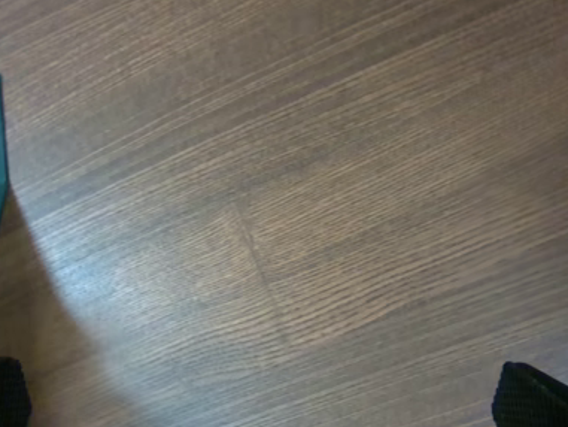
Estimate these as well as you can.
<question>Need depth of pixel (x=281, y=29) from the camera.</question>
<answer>I'd estimate 11.9 in.</answer>
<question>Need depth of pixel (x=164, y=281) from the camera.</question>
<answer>I'd estimate 12.2 in.</answer>
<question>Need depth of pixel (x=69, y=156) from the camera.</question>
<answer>I'd estimate 12.6 in.</answer>
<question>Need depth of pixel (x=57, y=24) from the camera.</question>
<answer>I'd estimate 12.7 in.</answer>
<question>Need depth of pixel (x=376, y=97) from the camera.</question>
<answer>I'd estimate 11.6 in.</answer>
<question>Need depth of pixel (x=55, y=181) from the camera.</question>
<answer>I'd estimate 12.7 in.</answer>
